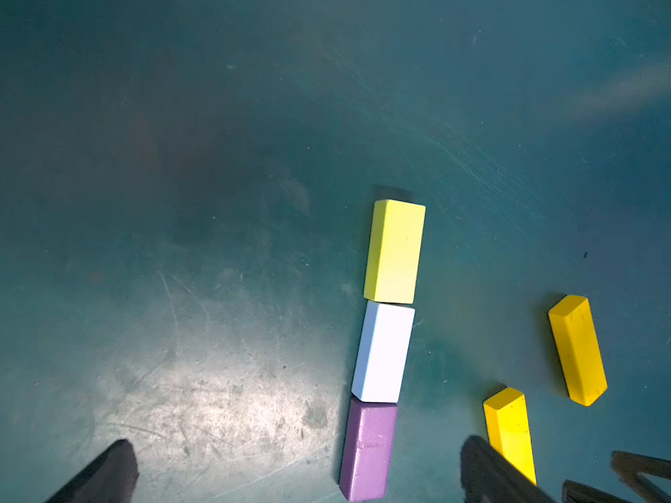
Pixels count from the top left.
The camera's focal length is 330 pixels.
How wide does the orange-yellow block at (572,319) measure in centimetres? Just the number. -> 3.4
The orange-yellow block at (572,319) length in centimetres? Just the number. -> 9.5
